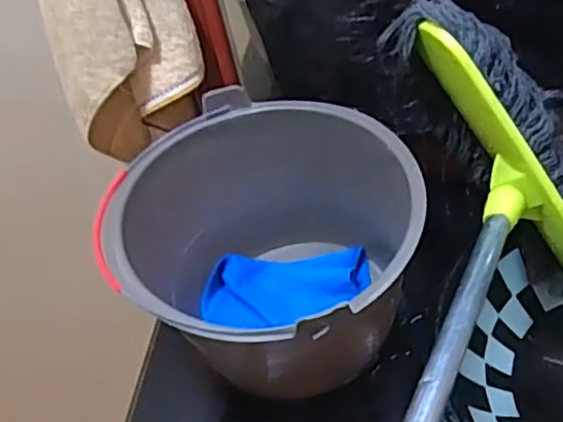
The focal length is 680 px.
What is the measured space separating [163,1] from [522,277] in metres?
0.47

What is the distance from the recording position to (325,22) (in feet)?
2.42

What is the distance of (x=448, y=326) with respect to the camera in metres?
0.52

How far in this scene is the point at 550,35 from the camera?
0.72m

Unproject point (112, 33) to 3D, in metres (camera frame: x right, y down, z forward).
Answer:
(-0.150, -0.168, 0.719)

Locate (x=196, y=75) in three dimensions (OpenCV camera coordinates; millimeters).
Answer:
(-82, -142, 770)

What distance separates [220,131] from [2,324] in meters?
0.71

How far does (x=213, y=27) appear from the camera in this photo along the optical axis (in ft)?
2.54

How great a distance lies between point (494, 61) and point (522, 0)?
13.6cm

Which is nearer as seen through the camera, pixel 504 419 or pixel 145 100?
pixel 504 419

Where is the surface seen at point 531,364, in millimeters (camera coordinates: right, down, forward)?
(272, 169, 704)

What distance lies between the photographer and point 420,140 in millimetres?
767

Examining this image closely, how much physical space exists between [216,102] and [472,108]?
25.7 cm

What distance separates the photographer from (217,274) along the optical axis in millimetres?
773

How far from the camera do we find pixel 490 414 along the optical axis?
2.088 feet

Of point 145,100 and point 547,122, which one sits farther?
point 145,100

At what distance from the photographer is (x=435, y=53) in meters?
0.61

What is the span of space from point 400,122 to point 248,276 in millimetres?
237

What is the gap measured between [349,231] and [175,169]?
19.2 cm

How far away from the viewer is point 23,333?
1.28 metres
